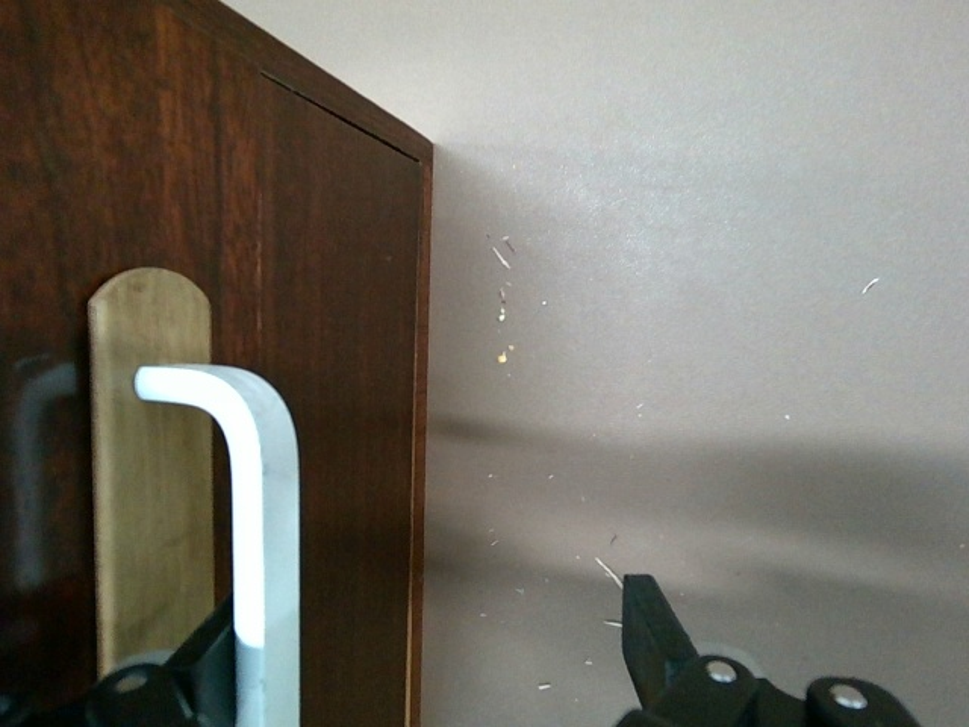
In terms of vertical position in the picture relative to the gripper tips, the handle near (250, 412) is further up.
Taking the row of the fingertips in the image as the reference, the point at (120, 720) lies below it.
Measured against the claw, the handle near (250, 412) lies left.
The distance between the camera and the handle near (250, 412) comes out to 4.7 inches.
